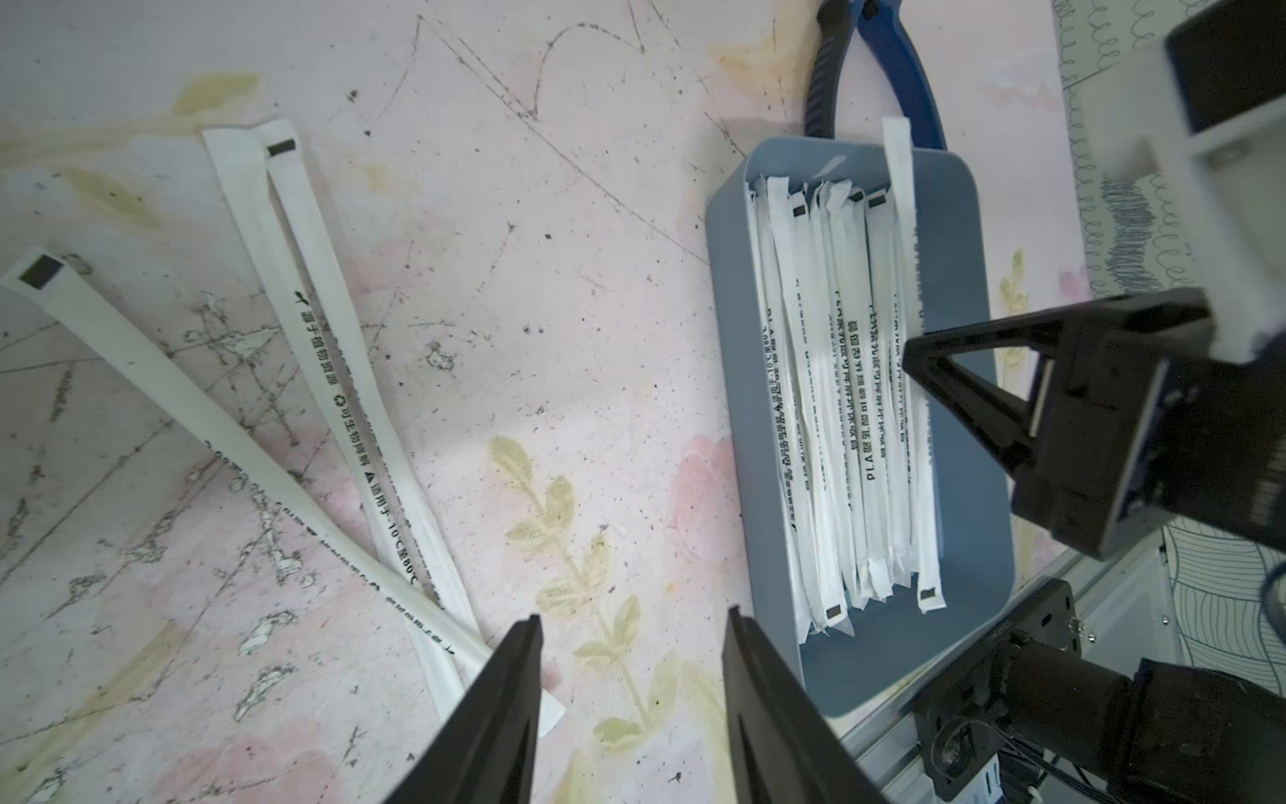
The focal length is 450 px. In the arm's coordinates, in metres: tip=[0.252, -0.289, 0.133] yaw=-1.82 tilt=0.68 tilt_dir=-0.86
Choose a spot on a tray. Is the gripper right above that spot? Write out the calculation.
Tray: pixel (966, 487)
Going straight down, the gripper lands at: (526, 534)
Offset right in the image ~ 0.293 m
Offset up in the image ~ 0.005 m
Image right, in the arm's axes = (cos(yaw), sin(yaw)) = (cos(-1.82), sin(-1.82)) = (-0.247, -0.969)
Image up, in the arm's axes = (-sin(yaw), cos(yaw)) = (0.969, -0.247)
Move = offset right * image right + offset up * image up = 0.293 * (-0.247, -0.969) + 0.005 * (0.969, -0.247) = (-0.068, -0.285) m
Goal = tip + move = (0.252, -0.289) + (-0.068, -0.285) = (0.184, -0.574) m
Length of the move = sqrt((-0.068)**2 + (-0.285)**2) = 0.293 m
Lined up (within 0.02 m)? 0.293 >= 0.02, so no
